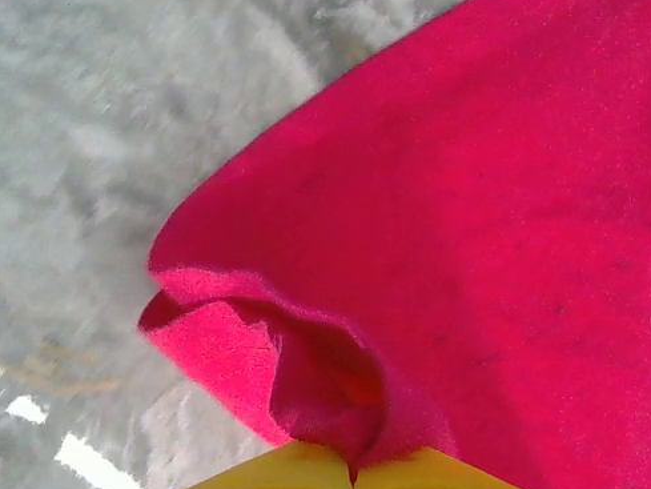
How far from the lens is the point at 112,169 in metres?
0.16

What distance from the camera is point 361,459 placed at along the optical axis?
0.07 m

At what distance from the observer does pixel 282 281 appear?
0.19m

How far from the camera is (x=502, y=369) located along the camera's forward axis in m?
0.22

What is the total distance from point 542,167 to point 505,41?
0.05 meters

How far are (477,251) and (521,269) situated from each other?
23 mm

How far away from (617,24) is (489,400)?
0.522ft

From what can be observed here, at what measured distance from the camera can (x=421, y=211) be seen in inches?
7.69

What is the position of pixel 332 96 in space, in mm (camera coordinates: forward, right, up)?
(177, 2, 50)

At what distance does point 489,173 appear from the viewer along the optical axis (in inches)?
7.86

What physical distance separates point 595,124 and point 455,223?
7.1 cm

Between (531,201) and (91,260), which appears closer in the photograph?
(91,260)

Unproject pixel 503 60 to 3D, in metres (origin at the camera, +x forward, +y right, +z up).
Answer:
(0.192, 0.066, 0.068)

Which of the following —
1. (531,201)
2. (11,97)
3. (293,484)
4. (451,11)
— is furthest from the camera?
(531,201)

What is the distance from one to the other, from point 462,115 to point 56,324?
157 millimetres

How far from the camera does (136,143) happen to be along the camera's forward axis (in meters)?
0.16

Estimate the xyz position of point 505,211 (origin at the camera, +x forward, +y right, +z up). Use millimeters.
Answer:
(205, 71, 13)

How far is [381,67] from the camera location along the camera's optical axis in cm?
18.0

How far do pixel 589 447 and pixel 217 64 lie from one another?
22.6cm

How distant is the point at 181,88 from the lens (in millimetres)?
164

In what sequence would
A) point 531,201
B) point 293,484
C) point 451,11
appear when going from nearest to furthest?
point 293,484
point 451,11
point 531,201

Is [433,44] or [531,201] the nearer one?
[433,44]
